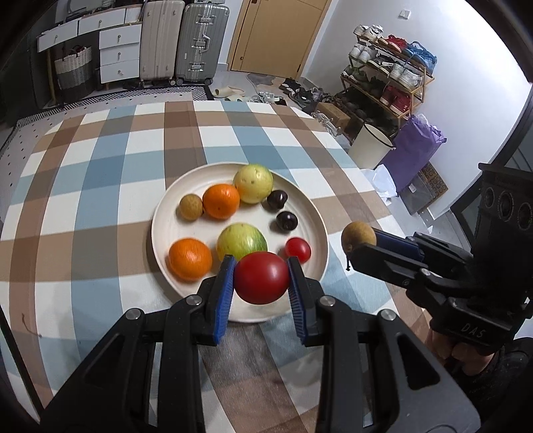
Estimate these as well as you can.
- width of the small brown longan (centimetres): 3
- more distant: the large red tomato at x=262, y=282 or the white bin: white bin
